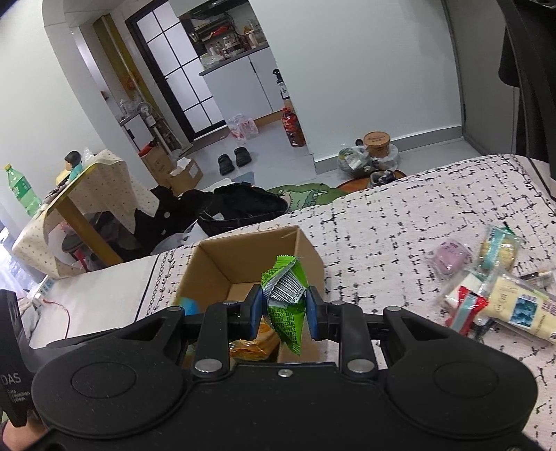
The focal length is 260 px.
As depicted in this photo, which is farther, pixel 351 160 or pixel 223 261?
pixel 351 160

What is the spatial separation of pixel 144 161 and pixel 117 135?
31.6 cm

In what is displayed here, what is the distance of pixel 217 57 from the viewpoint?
2.023 meters

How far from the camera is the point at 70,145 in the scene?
1194 millimetres

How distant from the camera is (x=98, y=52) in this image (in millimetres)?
1886

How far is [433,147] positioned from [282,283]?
145.5cm

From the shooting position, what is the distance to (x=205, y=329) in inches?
2.94

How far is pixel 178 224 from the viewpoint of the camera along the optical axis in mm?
1397

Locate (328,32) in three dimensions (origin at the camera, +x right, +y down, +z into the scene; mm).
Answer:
(200, -909, 938)

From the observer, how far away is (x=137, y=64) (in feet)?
7.479

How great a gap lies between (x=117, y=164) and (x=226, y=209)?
19.58 inches

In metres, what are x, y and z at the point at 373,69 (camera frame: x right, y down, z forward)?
(0.427, -0.775, 1.039)

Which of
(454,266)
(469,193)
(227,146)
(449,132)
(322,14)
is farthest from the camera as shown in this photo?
(227,146)

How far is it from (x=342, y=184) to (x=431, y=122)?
63.8 cm

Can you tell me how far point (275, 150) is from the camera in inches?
72.46

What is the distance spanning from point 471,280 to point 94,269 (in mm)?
1557

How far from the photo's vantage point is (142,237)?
1.258 m

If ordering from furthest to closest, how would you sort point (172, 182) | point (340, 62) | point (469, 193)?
point (172, 182)
point (340, 62)
point (469, 193)

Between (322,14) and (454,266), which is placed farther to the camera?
(322,14)

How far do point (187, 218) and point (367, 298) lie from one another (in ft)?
4.192

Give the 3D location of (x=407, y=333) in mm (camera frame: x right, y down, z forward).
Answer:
(38, 33, 70)

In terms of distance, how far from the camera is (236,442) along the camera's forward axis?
3.4 centimetres
